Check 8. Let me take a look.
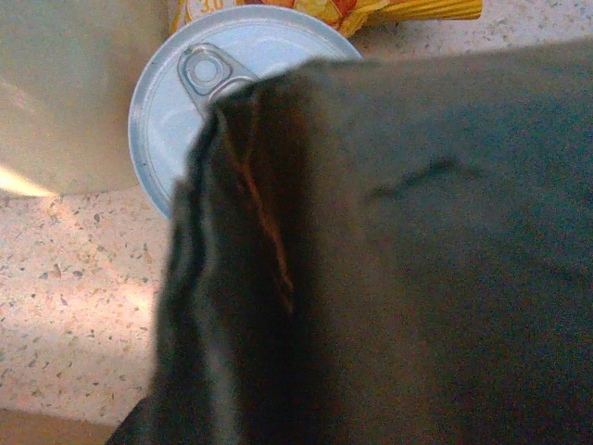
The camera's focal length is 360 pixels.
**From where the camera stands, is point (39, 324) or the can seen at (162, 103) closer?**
the can seen at (162, 103)

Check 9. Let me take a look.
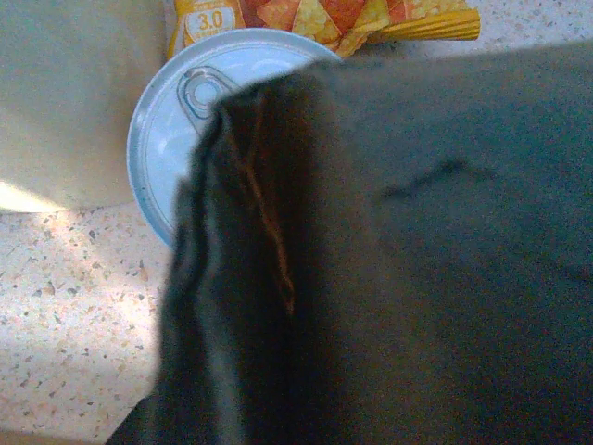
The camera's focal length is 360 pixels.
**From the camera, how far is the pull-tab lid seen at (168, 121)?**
10.3 cm

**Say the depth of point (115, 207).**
16.1 cm

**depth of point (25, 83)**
7.6 cm

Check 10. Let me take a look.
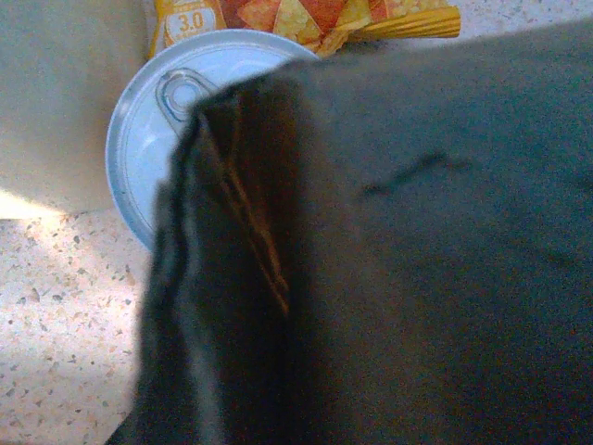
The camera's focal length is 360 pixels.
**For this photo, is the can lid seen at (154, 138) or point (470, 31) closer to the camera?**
the can lid seen at (154, 138)

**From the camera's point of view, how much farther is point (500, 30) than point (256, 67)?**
7.6 cm

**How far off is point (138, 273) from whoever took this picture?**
15.8 cm

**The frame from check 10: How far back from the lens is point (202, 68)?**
10.4 cm

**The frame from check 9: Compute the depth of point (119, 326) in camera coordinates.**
15.6 cm

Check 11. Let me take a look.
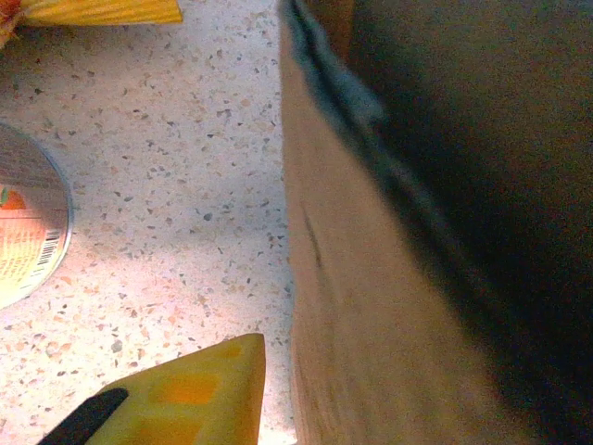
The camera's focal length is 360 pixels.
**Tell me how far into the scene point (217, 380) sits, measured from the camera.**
7.0 cm

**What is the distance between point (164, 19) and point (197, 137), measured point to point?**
4.5 cm

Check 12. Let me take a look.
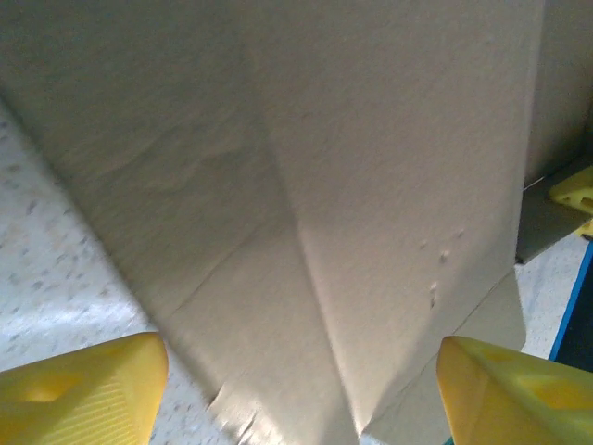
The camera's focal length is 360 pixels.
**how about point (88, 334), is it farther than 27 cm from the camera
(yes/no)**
no

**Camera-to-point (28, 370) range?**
7.0 cm

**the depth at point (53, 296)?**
13.5 cm

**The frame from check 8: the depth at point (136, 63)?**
12.2 cm

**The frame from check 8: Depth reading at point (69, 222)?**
16.1 cm

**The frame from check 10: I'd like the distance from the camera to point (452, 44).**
17.9 cm

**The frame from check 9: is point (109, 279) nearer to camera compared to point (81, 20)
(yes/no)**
no

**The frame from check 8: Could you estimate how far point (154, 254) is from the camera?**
16.1 cm

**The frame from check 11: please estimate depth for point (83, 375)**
14.1 cm

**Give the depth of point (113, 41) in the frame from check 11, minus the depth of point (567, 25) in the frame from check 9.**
-4.1 cm

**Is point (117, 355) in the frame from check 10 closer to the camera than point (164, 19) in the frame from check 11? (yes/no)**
no

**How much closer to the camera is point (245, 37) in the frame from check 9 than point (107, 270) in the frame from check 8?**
5.4 cm

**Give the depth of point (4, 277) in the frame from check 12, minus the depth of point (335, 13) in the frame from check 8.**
-2.2 cm

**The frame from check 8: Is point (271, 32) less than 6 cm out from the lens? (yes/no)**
no

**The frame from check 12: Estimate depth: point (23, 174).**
12.0 cm

